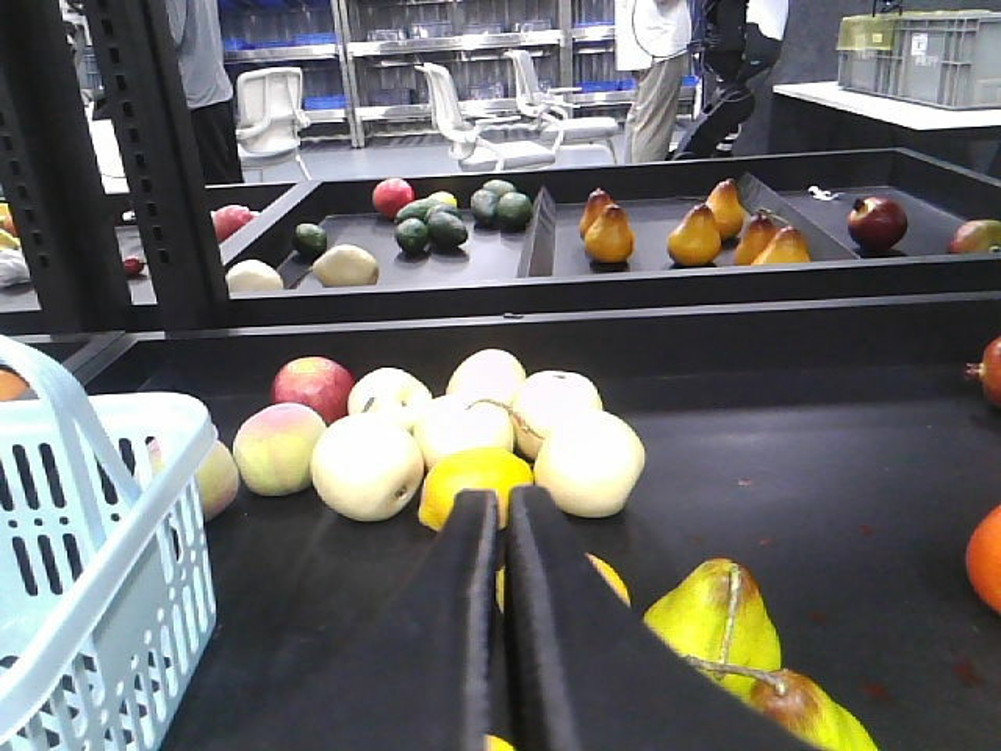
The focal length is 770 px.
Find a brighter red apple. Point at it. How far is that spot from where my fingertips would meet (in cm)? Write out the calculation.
Where the fingertips would meet: pixel (498, 545), depth ≈ 12.0 cm
Brighter red apple: pixel (878, 219), depth ≈ 111.4 cm
Ahead = object depth - fingertip depth = 111.4 - 12.0 = 99.4 cm
Right of the fingertips ≈ 54.4 cm
Down from the fingertips ≈ -22.0 cm
Straight-line distance = √(ahead² + right² + down²) = √(99.4² + 54.4² + (-22.0)²) = 115.4 cm
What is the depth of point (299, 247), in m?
1.28
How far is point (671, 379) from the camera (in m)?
0.81
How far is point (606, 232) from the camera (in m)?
1.16
